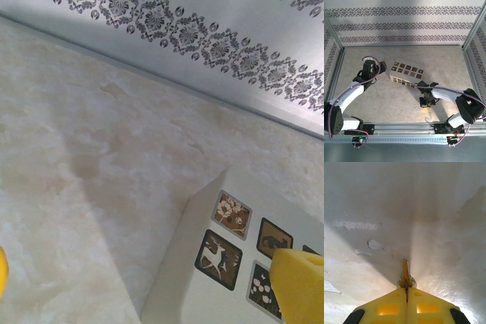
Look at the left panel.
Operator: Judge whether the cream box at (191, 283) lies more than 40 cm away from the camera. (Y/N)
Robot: N
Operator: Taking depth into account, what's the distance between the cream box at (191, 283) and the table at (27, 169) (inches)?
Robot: Approx. 8.2 in
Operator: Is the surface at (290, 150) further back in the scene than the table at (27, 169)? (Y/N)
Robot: Y
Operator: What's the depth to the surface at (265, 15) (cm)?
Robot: Approx. 41.1 cm
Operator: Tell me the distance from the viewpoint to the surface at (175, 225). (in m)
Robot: Approx. 0.329 m
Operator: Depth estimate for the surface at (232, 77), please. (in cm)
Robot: Approx. 49.9 cm
